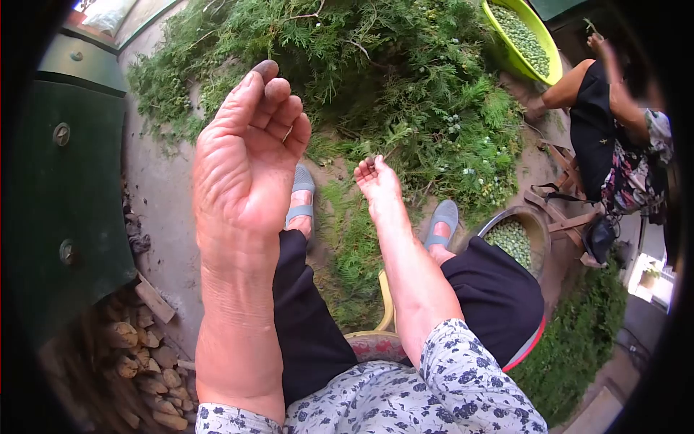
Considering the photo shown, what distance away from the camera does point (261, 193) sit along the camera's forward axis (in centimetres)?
12.9

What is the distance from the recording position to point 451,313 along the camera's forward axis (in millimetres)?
245

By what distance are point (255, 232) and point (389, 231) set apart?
0.250m

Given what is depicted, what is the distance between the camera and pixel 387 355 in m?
0.391

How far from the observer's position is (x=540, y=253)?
1.905 feet

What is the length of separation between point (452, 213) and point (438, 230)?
0.236 feet

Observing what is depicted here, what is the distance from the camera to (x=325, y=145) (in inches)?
23.38

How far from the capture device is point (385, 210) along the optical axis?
359mm

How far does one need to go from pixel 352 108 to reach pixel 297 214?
29.9 cm

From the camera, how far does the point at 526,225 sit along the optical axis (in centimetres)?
58.5

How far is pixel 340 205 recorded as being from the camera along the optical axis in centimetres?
62.7

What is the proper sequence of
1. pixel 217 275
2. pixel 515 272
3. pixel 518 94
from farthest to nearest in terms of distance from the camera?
pixel 518 94, pixel 515 272, pixel 217 275

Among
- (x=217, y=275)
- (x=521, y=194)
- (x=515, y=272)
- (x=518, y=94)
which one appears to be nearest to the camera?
(x=217, y=275)

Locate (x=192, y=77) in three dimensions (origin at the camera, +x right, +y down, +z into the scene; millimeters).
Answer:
(-503, -465, 506)

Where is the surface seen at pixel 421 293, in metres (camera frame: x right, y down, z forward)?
(0.108, 0.106, 0.278)

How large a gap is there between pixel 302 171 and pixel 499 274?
52.4 cm

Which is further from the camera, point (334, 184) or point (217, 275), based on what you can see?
point (334, 184)

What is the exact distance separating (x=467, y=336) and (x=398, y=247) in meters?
0.166

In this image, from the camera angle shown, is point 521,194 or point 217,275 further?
point 521,194

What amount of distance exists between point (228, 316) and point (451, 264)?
1.561 feet

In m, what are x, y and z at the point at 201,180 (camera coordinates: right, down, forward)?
(-0.082, -0.021, 0.110)

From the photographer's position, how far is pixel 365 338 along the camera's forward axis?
39.8 centimetres
